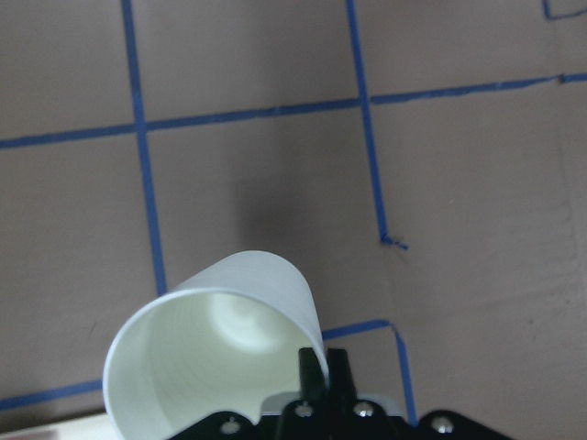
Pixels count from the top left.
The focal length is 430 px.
Pixel [470, 368] and pixel [19, 390] differ in depth, and the closer of them is pixel [19, 390].
The vector from pixel [417, 90] to pixel [571, 148] has a length of 8.1 inches.
In camera coordinates, pixel [5, 224] has a depth of 15.8 inches.
The range from the camera to pixel [222, 323] is 9.1 inches.
